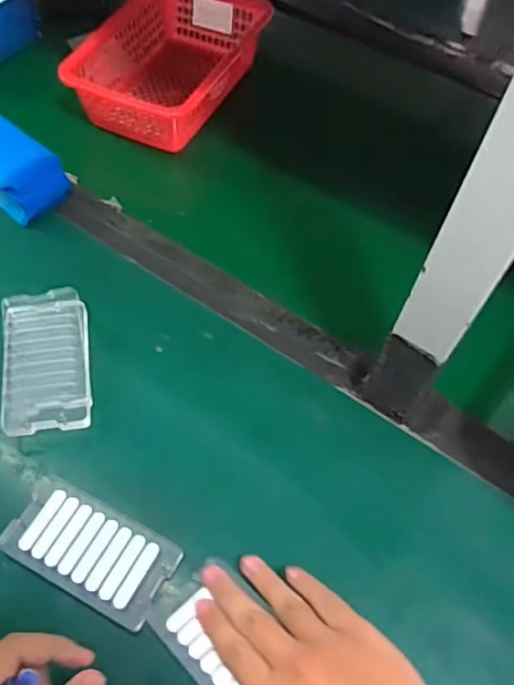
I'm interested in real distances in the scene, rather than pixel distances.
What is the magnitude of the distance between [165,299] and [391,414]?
223 millimetres

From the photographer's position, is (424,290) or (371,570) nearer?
(424,290)

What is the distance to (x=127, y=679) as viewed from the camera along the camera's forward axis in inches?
13.66

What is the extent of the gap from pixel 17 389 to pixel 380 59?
0.591 metres

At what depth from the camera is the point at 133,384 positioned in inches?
18.99

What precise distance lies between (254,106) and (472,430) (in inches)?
19.43

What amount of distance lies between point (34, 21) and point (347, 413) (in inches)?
24.47

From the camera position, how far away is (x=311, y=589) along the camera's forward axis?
0.360 m

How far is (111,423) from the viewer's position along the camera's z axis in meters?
0.463

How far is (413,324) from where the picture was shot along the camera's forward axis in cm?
39.3

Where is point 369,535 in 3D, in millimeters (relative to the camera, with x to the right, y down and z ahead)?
(85, 148, 426)

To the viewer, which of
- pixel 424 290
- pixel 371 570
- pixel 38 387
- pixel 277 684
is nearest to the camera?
pixel 277 684

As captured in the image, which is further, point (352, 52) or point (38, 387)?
point (352, 52)

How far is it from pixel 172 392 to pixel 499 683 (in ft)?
1.056

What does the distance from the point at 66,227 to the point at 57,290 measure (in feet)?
0.285

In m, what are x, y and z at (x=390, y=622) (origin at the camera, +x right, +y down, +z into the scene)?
(0.093, 0.197, 0.386)

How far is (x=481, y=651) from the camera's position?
1.249ft

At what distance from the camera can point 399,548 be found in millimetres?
420

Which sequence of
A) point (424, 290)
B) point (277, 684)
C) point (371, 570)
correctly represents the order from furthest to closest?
point (371, 570), point (424, 290), point (277, 684)

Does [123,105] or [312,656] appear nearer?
[312,656]

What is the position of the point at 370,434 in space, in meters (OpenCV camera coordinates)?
(0.090, 0.077, 0.467)

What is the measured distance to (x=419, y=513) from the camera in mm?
434

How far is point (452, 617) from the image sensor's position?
1.288 ft
